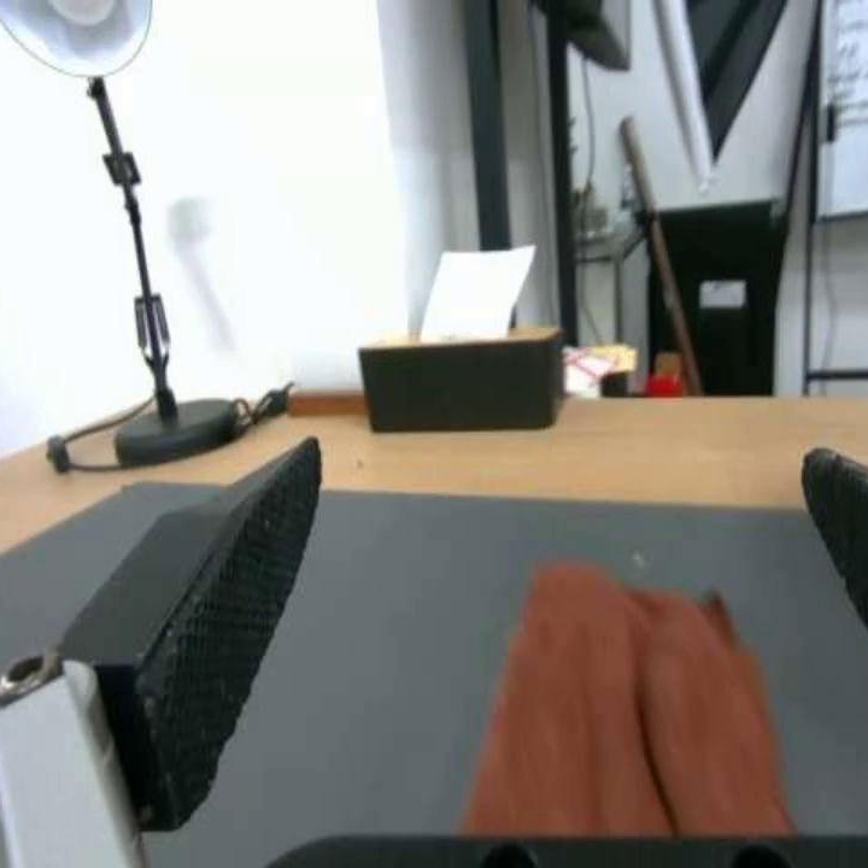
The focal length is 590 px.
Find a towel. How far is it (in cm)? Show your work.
Position in the image: (631, 721)
Endpoints: (496, 700), (764, 700)
Span in pixels = 764 - 496 = 268 px
True span ≈ 12.5 cm
Distance from the camera = focal length × true span / span in pixels = 590 × 12.5 / 268 = 27.5 cm
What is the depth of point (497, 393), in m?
0.667
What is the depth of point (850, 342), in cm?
284.3
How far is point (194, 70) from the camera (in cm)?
82.4
